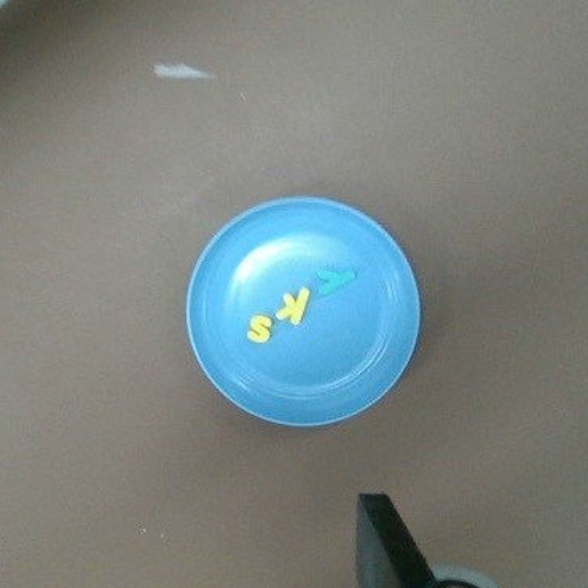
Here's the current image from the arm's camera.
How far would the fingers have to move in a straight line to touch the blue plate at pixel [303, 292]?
about 15.2 inches
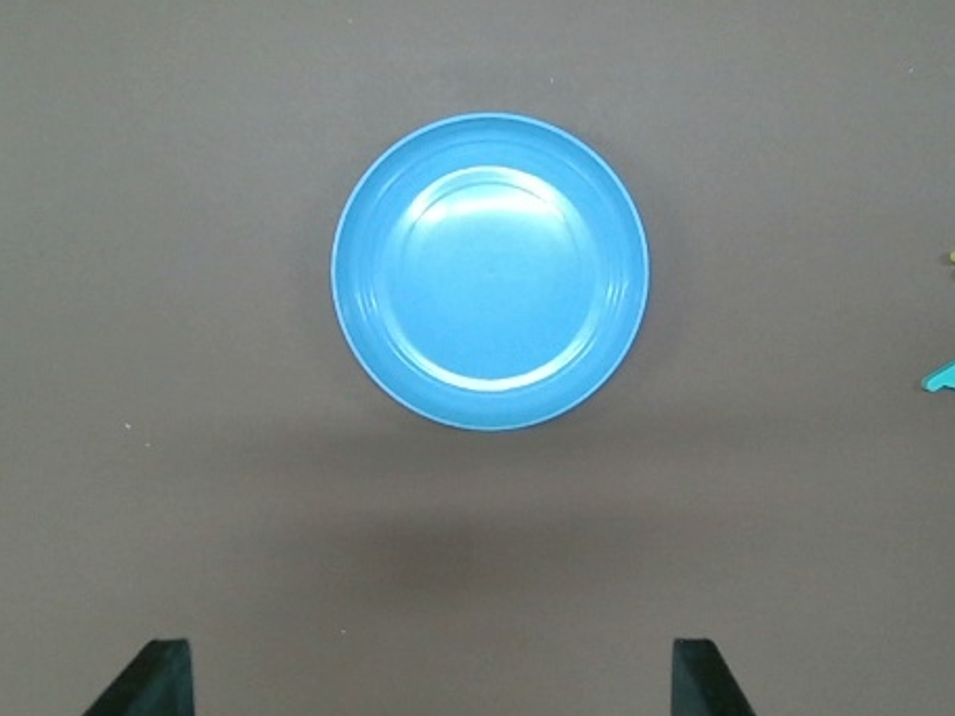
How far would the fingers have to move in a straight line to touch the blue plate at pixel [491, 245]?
about 14.9 inches
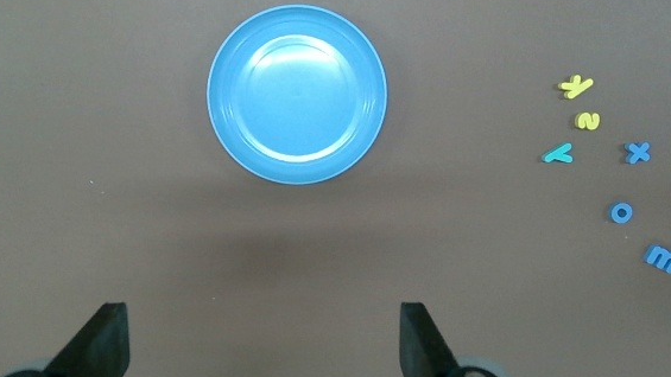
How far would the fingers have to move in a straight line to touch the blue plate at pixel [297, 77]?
about 14.9 inches
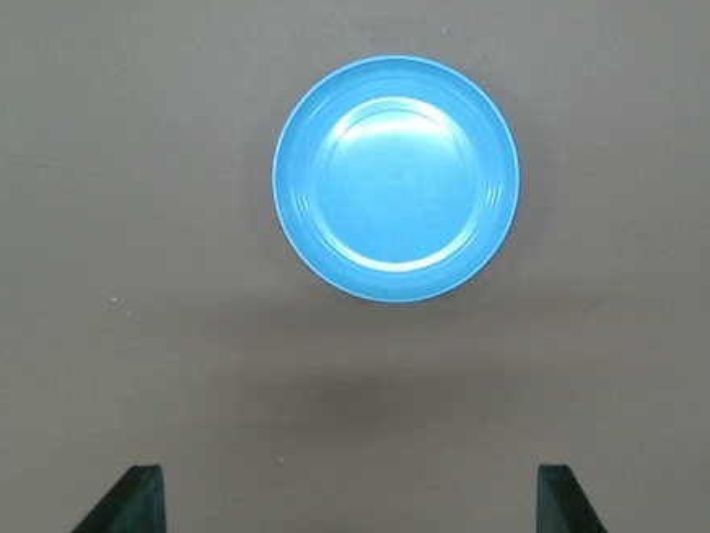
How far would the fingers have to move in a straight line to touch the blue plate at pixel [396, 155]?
about 14.9 inches
